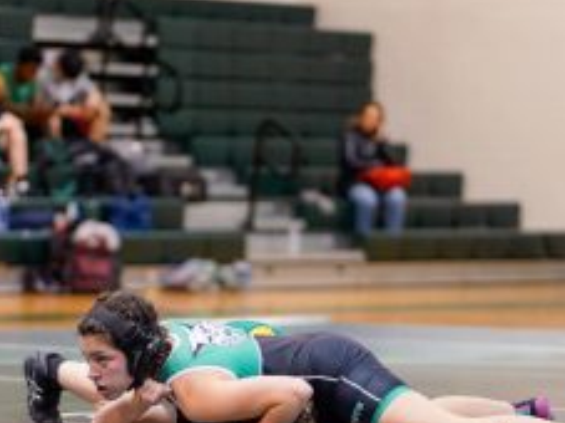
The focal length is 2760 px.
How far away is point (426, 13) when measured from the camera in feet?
101

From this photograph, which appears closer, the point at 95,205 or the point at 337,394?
the point at 337,394

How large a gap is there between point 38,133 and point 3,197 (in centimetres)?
146

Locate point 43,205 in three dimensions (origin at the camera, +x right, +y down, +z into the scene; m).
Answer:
(-2.15, -0.06, 24.84)

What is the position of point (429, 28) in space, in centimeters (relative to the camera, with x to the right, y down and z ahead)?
(162, -202, 3073)

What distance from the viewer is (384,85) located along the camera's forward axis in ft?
102

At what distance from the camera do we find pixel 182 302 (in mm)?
22942

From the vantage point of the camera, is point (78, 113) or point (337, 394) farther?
point (78, 113)

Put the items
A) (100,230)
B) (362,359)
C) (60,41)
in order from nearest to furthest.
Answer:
(362,359)
(100,230)
(60,41)

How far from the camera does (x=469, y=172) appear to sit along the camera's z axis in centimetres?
3058

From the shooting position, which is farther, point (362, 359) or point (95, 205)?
point (95, 205)

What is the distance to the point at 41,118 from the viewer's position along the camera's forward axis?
26.0 m

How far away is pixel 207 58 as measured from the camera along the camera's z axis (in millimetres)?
29217

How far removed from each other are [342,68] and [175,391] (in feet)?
70.2

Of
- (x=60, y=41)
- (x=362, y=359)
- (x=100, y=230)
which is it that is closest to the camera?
(x=362, y=359)

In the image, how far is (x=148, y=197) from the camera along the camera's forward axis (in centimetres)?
2597

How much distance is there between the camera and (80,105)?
86.3ft

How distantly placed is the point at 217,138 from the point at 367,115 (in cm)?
176

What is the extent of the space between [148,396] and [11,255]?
49.1 feet

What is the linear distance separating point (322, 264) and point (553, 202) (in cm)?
380

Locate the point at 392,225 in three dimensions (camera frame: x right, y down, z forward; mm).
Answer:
(1116, 140, 28202)

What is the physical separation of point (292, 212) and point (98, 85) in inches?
99.3

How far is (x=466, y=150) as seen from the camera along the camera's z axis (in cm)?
3055
